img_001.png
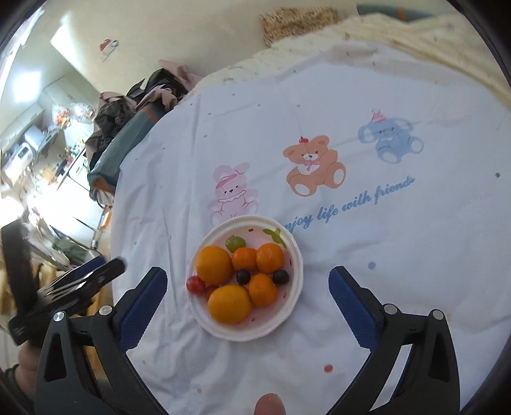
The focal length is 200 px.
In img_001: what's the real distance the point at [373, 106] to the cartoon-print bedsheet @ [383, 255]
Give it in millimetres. Roughly 322 millimeters.
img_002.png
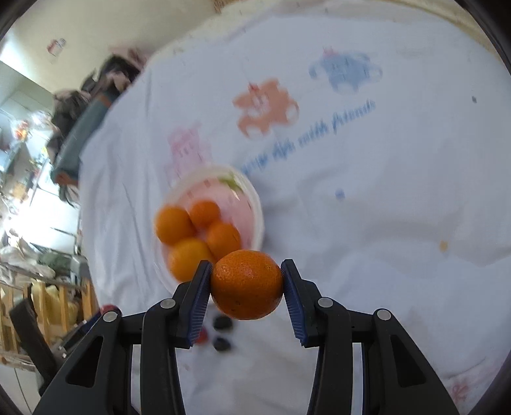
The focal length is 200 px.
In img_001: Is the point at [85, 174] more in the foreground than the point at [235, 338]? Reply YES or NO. NO.
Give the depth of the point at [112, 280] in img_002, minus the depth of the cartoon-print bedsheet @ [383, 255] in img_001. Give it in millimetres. 117 millimeters.
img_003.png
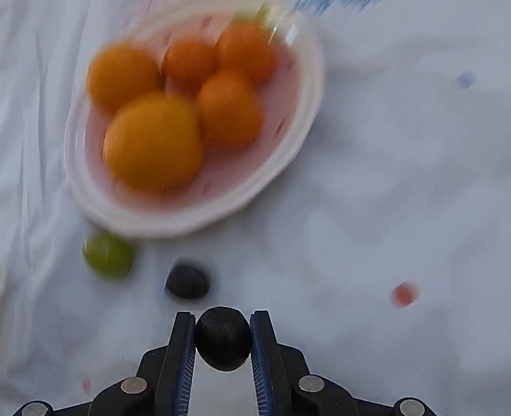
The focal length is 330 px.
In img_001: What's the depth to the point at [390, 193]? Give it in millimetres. Roughly 232 millimeters.
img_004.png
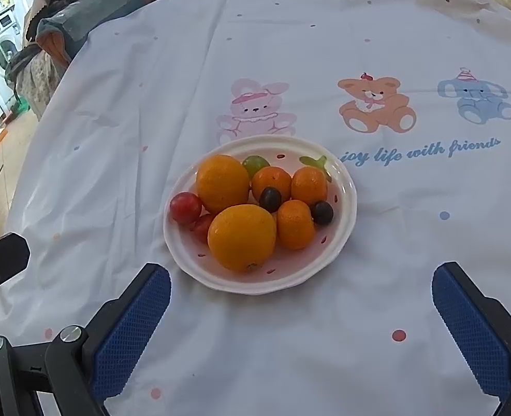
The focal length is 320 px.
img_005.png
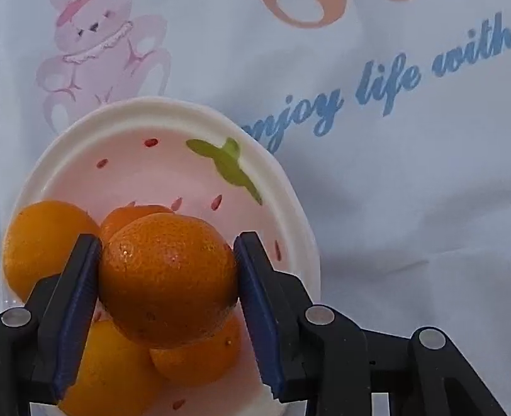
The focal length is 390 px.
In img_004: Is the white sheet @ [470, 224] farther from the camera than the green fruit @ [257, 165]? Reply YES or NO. NO.
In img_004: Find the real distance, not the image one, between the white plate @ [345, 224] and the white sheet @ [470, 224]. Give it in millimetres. Roughly 126 millimeters.
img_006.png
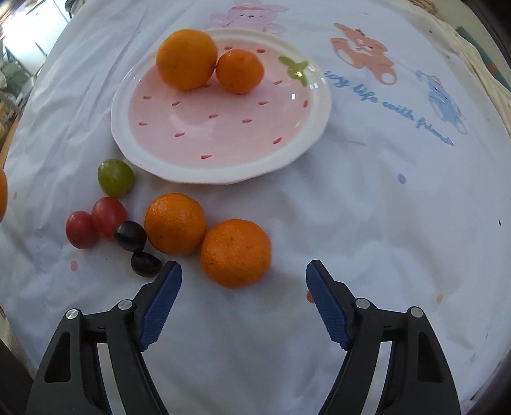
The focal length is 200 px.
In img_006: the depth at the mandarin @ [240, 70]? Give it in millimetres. Roughly 145 millimeters.
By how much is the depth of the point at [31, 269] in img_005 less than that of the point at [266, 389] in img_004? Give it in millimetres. 54 millimeters.
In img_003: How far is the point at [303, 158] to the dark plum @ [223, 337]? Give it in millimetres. Roughly 120 millimeters.
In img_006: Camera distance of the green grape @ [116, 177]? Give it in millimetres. Roughly 128 millimeters.
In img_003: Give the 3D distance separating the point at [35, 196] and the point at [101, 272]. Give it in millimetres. Roughly 112 millimeters.
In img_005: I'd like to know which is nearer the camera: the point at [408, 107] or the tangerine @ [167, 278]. The tangerine @ [167, 278].
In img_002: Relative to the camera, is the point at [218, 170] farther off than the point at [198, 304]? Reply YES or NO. YES.
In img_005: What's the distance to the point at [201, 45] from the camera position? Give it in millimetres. Roughly 201 millimeters.
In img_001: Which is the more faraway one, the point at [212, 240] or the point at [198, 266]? The point at [212, 240].
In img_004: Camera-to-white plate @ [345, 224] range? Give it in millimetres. Roughly 288 millimeters.
